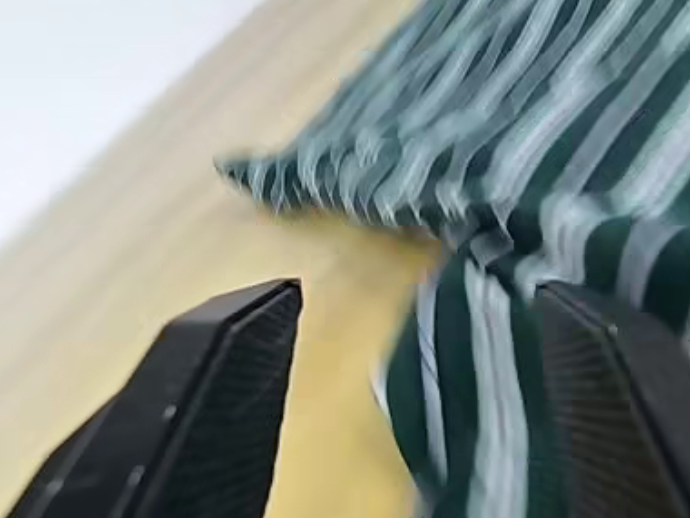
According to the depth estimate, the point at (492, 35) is 264 mm from the camera.
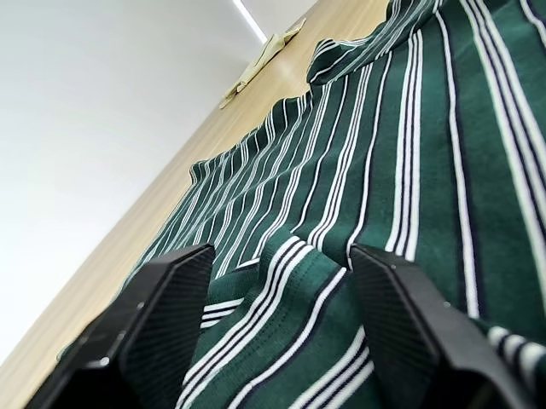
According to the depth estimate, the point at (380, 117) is 167 mm from the camera.
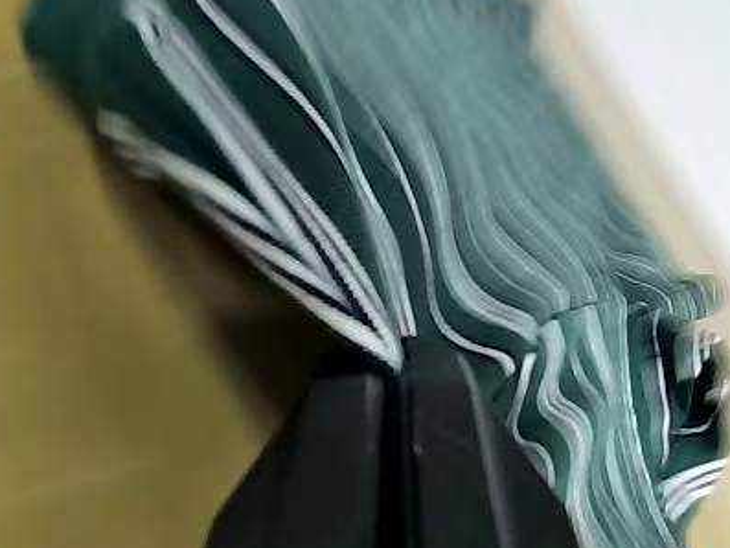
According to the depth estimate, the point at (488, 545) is 65 mm from the camera.
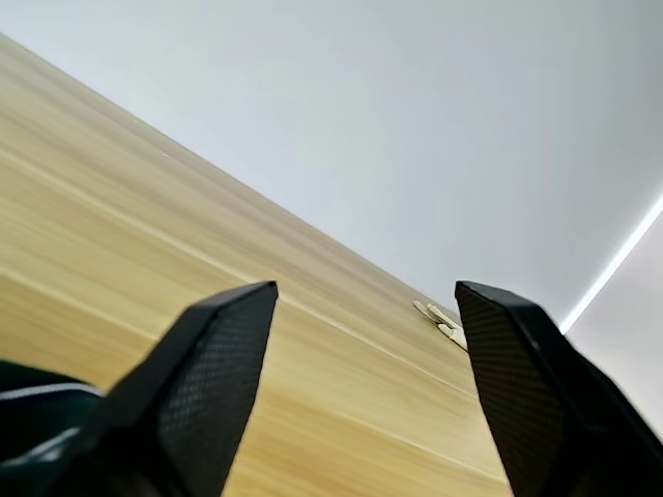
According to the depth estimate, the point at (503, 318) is 69 mm from the camera.
